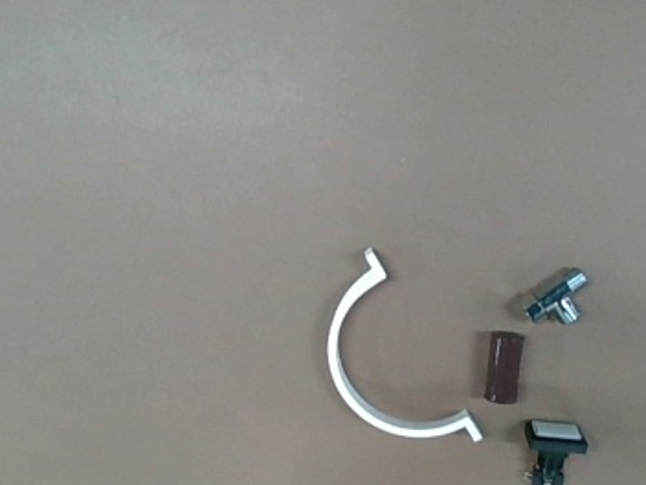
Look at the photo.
Work out how far the surface at (461, 32) is from the camera's viewpoint. Measure in mm.
Answer: around 621 mm
Using depth, how far is the surface at (336, 270) from the surface at (494, 335), in mm?
Answer: around 153 mm
What depth would a depth sensor at the camera report for the surface at (138, 180), in mm?
Answer: around 662 mm
So is the surface at (336, 270) further from the camera than 1000 mm, would you say? Return a boolean.
Answer: false
Camera-to-surface at (246, 416) range, in mm?
Answer: around 674 mm
